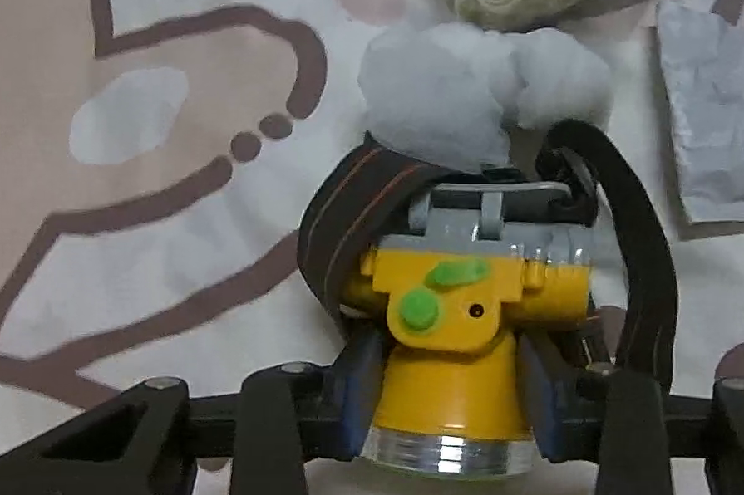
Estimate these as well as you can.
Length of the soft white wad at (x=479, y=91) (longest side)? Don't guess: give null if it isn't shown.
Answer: approximately 7.8 centimetres
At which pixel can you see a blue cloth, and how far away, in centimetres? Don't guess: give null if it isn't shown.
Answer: null
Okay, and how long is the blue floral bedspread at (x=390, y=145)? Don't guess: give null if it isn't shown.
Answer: null
